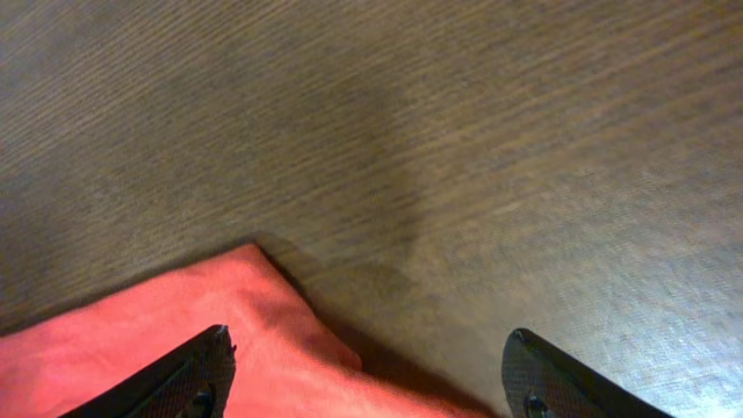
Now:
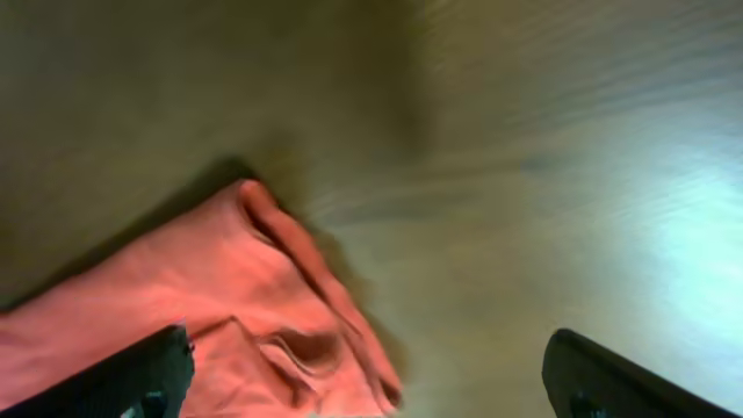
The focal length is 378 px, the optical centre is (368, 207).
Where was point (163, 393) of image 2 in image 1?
on the gripper
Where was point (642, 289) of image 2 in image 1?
out of view
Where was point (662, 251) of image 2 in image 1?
out of view
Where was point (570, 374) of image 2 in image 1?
on the gripper
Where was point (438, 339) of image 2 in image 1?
out of view
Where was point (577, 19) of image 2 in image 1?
out of view
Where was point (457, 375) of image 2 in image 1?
out of view
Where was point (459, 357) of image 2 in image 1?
out of view
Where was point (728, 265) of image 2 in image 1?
out of view
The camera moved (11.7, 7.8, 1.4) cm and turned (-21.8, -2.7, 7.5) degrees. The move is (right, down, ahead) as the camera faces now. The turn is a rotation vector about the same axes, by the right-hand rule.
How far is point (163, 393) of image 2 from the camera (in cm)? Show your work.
Same point in image 1: it moves with the camera, so can't triangulate
Depth by eye ≈ 8.2 cm
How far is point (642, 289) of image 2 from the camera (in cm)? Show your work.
Same point in image 1: out of view, so can't triangulate
Depth by eye ≈ 14.9 cm
